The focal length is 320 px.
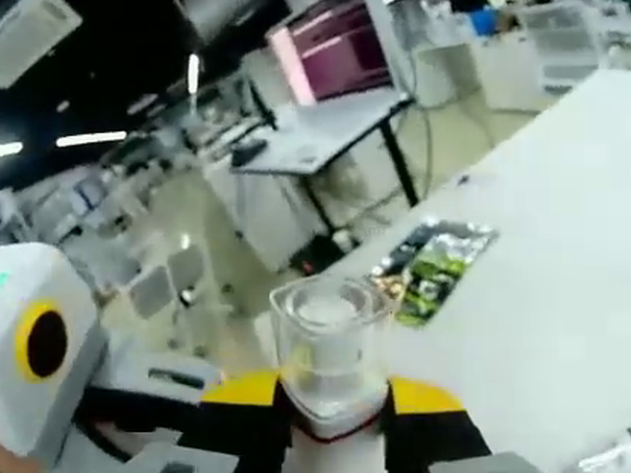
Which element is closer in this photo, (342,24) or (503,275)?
(503,275)

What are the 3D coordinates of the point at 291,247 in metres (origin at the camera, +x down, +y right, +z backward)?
(0.061, -0.139, -1.842)

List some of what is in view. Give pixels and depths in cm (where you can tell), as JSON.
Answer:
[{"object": "foil sachets", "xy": [436, 260], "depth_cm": 34.1}, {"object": "clear-capped bottle", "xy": [326, 358]}]

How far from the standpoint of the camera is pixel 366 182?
193.4 cm

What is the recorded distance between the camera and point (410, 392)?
8.8 centimetres

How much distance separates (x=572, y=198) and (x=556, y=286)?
15.0cm

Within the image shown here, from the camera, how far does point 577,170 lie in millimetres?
335

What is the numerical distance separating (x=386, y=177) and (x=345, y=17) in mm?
1543

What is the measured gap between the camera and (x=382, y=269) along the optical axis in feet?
1.239

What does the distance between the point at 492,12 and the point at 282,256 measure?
2561mm

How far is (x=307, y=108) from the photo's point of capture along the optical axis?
713 mm

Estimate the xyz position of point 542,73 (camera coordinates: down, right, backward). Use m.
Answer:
(-0.951, 1.299, -1.335)

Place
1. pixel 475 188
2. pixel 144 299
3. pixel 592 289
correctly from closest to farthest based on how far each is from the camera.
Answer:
pixel 592 289 → pixel 475 188 → pixel 144 299

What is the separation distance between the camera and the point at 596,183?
11.58 inches

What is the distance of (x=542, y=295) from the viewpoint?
0.236 m

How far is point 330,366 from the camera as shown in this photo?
8.0 centimetres

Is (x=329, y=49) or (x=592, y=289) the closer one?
(x=592, y=289)

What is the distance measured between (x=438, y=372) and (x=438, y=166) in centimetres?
205.8
